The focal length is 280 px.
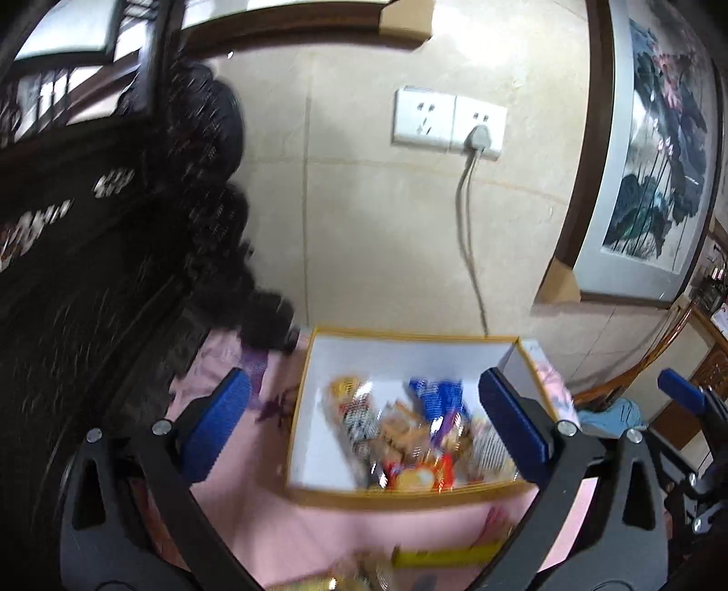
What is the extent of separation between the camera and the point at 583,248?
411 millimetres

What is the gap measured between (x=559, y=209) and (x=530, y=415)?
497 mm

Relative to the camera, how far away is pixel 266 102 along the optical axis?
33.9 centimetres

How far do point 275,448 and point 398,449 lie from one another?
0.173 m

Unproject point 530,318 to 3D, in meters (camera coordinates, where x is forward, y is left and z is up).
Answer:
(0.554, -0.379, -0.067)

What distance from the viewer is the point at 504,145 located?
1.193 feet

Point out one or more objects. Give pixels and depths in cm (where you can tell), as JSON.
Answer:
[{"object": "shallow cardboard box", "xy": [314, 409]}, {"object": "white double socket", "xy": [448, 121], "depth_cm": 34.7}, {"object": "pink flowered cloth", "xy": [255, 514], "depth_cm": 24.8}, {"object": "snacks", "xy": [410, 441], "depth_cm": 34.4}]

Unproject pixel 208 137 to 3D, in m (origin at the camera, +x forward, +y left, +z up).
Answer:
(0.292, 0.208, 0.204)

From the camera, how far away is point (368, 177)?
0.407m

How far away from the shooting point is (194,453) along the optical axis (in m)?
0.063

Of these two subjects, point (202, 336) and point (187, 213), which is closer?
point (187, 213)

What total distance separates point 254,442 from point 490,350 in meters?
0.390

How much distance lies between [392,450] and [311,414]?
5.18 inches

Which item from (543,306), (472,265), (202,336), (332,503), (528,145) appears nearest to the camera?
(332,503)

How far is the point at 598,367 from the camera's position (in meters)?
0.670

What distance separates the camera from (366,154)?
15.27 inches

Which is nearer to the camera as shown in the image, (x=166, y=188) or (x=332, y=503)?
(x=332, y=503)

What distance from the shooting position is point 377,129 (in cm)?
36.6
